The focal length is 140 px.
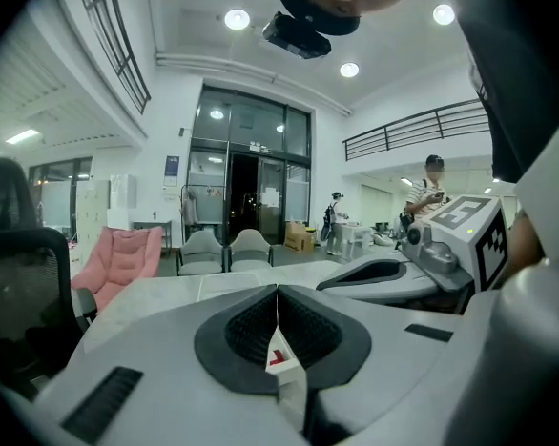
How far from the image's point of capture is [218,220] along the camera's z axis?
159.34 inches

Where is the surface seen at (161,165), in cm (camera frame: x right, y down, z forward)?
(-306.1, -148.3, 291.8)

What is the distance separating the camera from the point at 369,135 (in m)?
4.25

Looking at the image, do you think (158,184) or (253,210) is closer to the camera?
(158,184)

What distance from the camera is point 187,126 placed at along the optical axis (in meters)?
3.04

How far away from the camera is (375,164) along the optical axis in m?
4.13

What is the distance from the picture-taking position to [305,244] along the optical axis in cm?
455.7

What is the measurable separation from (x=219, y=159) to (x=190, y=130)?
1200 mm

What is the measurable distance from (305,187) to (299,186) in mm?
285

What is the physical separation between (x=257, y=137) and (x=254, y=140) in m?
0.15

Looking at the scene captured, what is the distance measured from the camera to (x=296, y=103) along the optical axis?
13.978 feet

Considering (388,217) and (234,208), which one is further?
(388,217)

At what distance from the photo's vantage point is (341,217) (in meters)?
4.63

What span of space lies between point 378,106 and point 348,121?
53.92 inches

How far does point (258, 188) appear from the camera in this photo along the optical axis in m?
4.51

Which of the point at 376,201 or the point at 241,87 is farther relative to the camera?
the point at 376,201

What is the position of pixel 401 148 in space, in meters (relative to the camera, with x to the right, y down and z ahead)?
(3.731, -2.238, 3.309)

